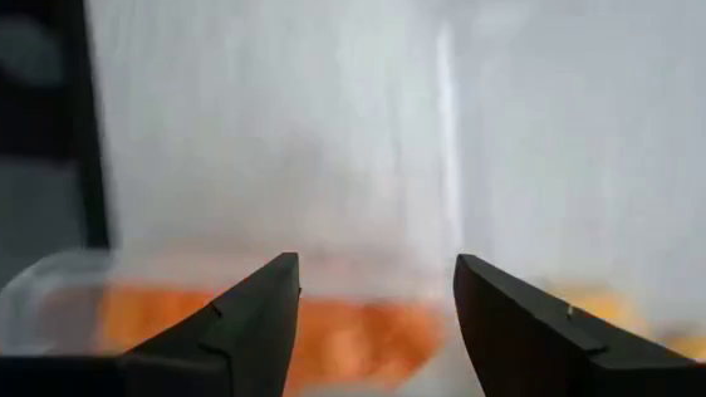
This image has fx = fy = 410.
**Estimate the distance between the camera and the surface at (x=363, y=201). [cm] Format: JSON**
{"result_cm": 33.2}

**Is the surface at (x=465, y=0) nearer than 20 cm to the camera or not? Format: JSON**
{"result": false}

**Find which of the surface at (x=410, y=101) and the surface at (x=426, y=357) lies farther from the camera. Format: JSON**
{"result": "surface at (x=410, y=101)"}

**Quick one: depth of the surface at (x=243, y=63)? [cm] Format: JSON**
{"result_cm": 31.0}

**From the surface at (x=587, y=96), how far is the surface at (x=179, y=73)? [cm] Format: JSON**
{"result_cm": 33.1}

